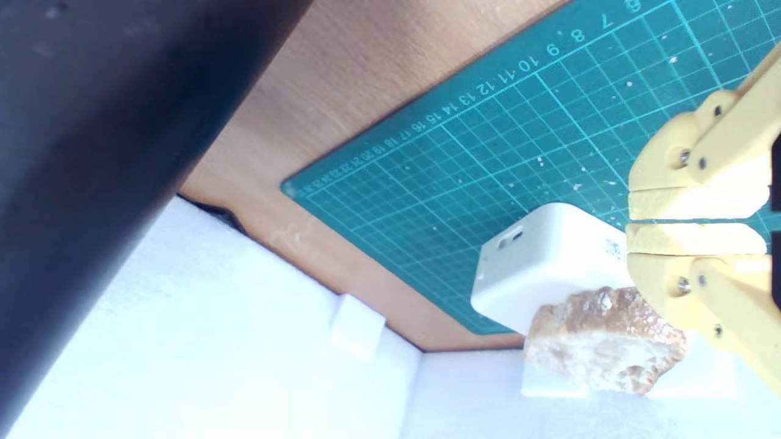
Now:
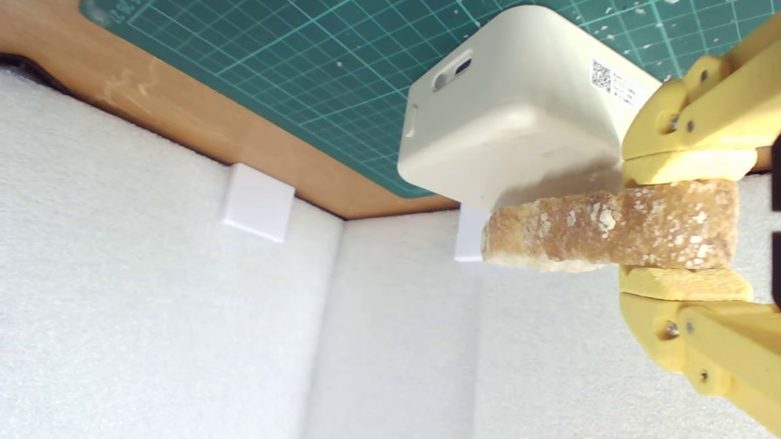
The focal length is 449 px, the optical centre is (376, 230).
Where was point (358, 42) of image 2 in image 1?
[448, 216]
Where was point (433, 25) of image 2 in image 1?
[498, 210]
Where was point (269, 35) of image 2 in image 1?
[392, 209]
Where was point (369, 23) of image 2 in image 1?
[456, 206]
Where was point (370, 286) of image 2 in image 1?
[443, 414]
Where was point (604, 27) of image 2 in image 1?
[612, 217]
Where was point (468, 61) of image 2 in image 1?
[521, 232]
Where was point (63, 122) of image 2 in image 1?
[240, 254]
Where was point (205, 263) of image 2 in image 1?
[312, 370]
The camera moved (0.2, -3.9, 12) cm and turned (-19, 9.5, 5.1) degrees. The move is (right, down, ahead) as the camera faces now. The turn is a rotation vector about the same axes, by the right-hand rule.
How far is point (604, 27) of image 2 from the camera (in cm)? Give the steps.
Match in image 1: (612, 217)
Lens distortion: small
With the camera's turn undone = (612, 217) rotated by (19, -9.5, -5.1) degrees = (528, 49)
Disparity in x = 528 - 604 = -76 px
Pixels from centre = 528 - 376 = 152 px
Depth = (focal length * move right - pixels from centre * move ahead) / disparity = (449 * 0.2 - 152 * 12) / (-76) = (89.8 - 1824) / (-76) = -1734.2 / (-76) = 22.8 cm
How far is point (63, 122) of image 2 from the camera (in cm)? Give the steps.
Match in image 1: (240, 254)
Lens distortion: small
With the camera's turn undone = (240, 254) rotated by (19, -9.5, -5.1) degrees = (142, 115)
Disparity in x = 142 - 63 = 79 px
Pixels from centre = 142 - 376 = -234 px
Depth = (focal length * move right - pixels from centre * move ahead) / disparity = (449 * 0.2 - (-234) * 12) / 79 = (89.8 - (-2808)) / 79 = 2897.8 / 79 = 36.7 cm
